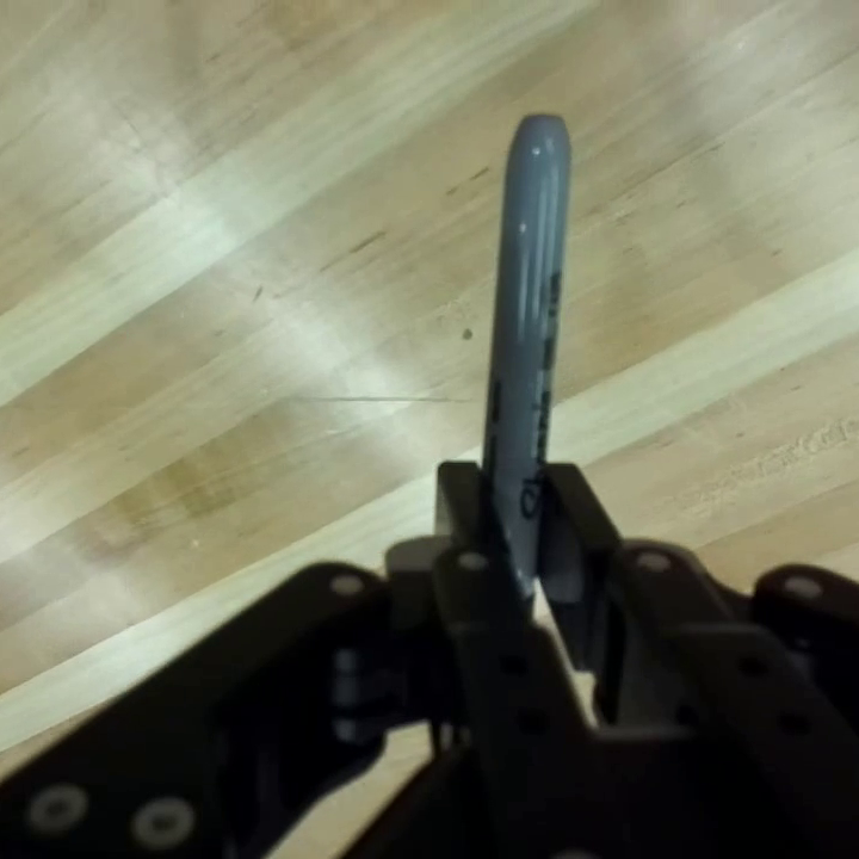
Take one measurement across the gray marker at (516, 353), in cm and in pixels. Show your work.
True span ≈ 1.1 cm
Edges: (492, 352), (554, 357)
Span in pixels = √((554 - 492)² + (357 - 352)²) = 62 px
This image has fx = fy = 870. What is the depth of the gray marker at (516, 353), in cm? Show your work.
Depth = focal length · true span / span in pixels = 870 · 1.1 / 62 = 15.4 cm
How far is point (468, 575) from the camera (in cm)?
12.3
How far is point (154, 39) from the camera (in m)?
0.253
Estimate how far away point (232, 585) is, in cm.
33.7
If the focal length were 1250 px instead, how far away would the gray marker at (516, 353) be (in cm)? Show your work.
Depth = focal length · true span / span in pixels = 1250 · 1.1 / 62 = 22.2 cm
